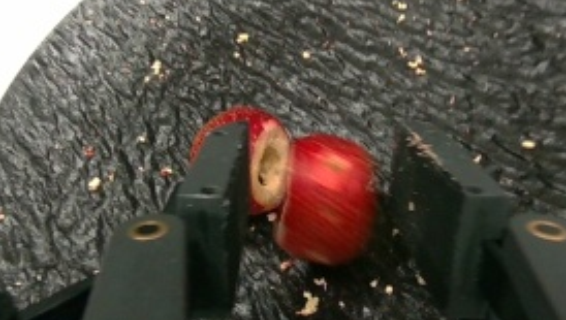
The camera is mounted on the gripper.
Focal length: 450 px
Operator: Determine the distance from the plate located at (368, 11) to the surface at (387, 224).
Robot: ~3.4 inches.
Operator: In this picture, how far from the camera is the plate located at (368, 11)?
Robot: ~6.1 inches.
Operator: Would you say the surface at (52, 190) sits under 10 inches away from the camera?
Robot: Yes.
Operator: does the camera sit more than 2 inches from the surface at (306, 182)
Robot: Yes.
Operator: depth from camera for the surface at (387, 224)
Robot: ~3.9 inches.
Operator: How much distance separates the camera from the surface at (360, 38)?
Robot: ~6.0 inches.
